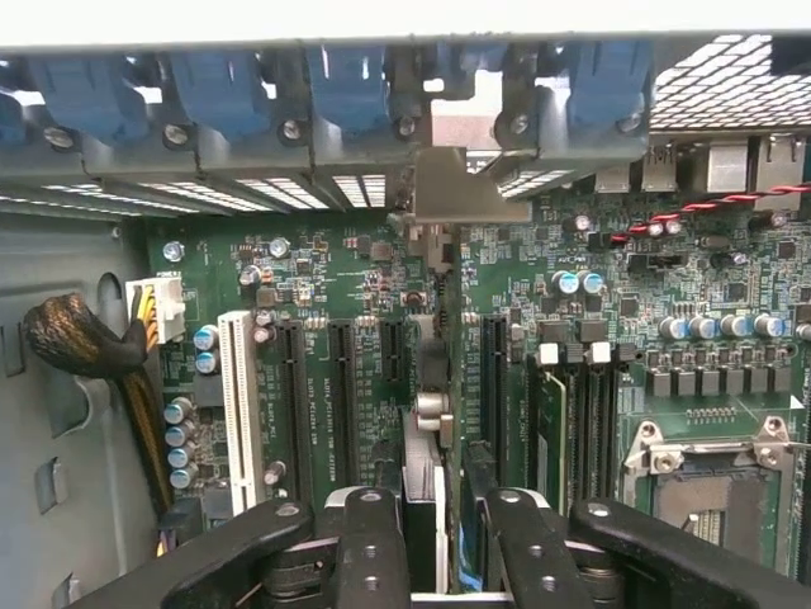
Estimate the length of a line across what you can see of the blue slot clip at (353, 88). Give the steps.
True size ~ 1.1 cm
Opposite edges: (314, 92), (386, 86)
Size in the image = sqrt((386 - 314)**2 + (92 - 86)**2) = 72 px
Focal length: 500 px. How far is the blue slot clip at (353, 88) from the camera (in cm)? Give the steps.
Distance = focal length * true size / size in the image = 500 * 1.1 / 72 = 7.6 cm
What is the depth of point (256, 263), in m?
0.198
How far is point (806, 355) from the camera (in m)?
0.212
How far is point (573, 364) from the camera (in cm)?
19.0
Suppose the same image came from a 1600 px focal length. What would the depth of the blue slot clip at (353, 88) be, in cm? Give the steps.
Distance = focal length * true size / size in the image = 1600 * 1.1 / 72 = 24.4 cm
